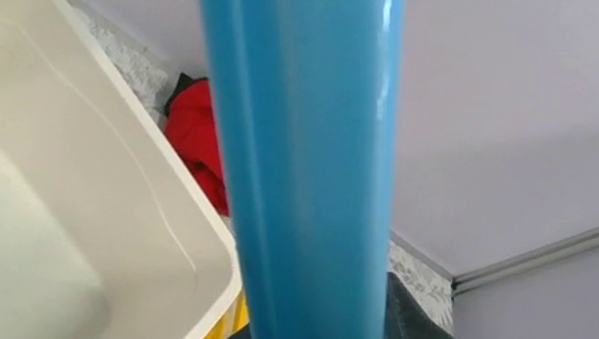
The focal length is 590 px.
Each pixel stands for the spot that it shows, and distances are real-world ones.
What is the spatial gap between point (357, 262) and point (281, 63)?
26 mm

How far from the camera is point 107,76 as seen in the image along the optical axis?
522 millimetres

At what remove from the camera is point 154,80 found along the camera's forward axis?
0.811 metres

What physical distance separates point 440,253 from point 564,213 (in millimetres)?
250

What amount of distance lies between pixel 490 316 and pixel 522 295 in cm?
7.8

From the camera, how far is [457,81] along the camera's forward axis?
81.6 cm

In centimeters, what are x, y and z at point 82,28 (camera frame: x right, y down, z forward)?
(-18.2, -11.9, 52.5)

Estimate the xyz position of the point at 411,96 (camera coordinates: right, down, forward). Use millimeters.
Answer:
(163, -104, 845)

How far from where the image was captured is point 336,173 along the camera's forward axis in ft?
0.217

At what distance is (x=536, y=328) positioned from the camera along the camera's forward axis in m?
1.039

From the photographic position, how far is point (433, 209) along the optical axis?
1.041 metres

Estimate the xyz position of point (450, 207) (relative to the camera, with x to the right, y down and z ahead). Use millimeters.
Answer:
(270, 69, 1032)

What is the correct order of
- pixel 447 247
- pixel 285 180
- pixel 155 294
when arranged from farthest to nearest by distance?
pixel 447 247, pixel 155 294, pixel 285 180

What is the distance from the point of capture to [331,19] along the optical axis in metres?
0.059

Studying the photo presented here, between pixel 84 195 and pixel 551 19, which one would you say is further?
pixel 551 19

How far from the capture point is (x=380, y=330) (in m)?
0.079

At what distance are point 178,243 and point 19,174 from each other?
18.7 cm

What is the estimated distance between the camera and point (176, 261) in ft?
1.862

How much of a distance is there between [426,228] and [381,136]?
105.5 cm

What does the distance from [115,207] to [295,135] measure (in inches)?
21.46

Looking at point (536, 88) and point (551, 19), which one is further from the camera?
point (536, 88)

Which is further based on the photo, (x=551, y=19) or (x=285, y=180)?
(x=551, y=19)

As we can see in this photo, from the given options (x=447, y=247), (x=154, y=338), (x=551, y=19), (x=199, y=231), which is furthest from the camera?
(x=447, y=247)
